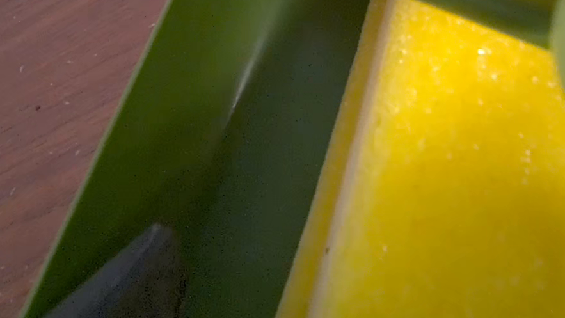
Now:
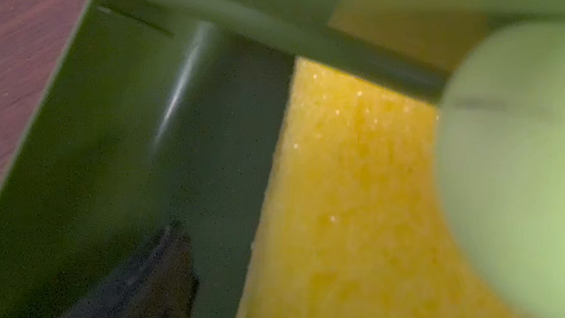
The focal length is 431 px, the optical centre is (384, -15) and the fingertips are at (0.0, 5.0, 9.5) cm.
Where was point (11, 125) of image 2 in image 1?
[100, 82]
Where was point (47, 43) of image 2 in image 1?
[130, 10]
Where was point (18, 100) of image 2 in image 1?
[105, 60]
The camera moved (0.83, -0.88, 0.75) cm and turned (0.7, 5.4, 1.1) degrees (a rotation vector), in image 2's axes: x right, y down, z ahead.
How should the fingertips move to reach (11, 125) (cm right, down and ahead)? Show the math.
In image 1: (100, 82)
Lens distortion: small
With the camera's turn undone = (100, 82) rotated by (-0.7, -5.4, -1.1) degrees = (39, 101)
Shift in x = 39 - 11 = 28 px
Pixels from centre = 39 - 384 = -345 px
Depth = (focal length × move right - pixels from centre × move ahead) / shift = (431 × 0.83 - (-345) × 0.75) / 28 = (357.73 - (-258.75)) / 28 = 616.48 / 28 = 22.0 cm
Right of the camera ≈ -19.1 cm
Down from the camera ≈ 6.6 cm
Offset = (right, down, depth) - fingertips = (-19.1, 6.6, 22.0) - (0.0, 5.0, 9.5) = (-19.1, 1.6, 12.5) cm
Between the fingers? no
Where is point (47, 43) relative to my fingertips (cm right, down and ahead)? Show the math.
In image 1: (130, 10)
Lens distortion: small
With the camera's turn undone = (130, 10) rotated by (-0.7, -5.4, -1.1) degrees = (72, 23)
Shift in x = 72 - 47 = 25 px
Pixels from centre = 72 - 384 = -312 px
Depth = (focal length × move right - pixels from centre × move ahead) / shift = (431 × 0.83 - (-312) × 0.75) / 25 = (357.73 - (-234)) / 25 = 591.73 / 25 = 23.7 cm
Right of the camera ≈ -18.6 cm
Down from the camera ≈ 2.9 cm
Offset = (right, down, depth) - fingertips = (-18.6, 2.9, 23.7) - (0.0, 5.0, 9.5) = (-18.6, -2.1, 14.2) cm
Between the fingers? no
